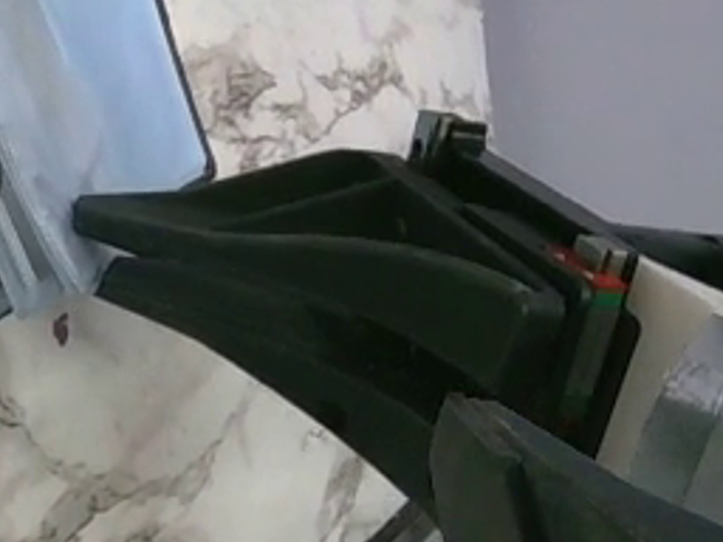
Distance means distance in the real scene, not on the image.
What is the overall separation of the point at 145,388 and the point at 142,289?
0.300ft

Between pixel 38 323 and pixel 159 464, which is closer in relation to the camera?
pixel 38 323

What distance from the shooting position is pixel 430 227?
0.862 ft

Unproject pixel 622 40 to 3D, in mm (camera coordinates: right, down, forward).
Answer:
(157, -141, 716)

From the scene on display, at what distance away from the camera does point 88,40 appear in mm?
316

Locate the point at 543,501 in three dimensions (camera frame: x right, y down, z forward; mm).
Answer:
(17, 22, 112)

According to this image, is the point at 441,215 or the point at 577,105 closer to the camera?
the point at 441,215

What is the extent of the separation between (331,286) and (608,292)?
60 mm

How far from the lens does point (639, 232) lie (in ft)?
0.91

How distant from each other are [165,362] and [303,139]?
0.14 meters

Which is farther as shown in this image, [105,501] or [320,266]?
[105,501]

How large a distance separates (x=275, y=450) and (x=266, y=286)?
0.616ft

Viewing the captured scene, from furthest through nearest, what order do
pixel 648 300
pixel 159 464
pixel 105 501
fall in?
pixel 159 464, pixel 105 501, pixel 648 300

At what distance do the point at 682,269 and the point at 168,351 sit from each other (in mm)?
170

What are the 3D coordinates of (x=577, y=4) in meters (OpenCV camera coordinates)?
(0.132, -0.166, 0.722)

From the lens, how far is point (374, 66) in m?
0.55

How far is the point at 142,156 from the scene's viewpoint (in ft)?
1.11

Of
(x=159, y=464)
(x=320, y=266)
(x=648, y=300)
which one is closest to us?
(x=648, y=300)

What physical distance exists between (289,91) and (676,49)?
33.4cm

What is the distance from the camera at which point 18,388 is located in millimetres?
296

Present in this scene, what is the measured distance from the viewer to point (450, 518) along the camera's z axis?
14.5 cm

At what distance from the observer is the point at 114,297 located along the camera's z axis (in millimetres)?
273

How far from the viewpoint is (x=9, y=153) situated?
0.26 metres
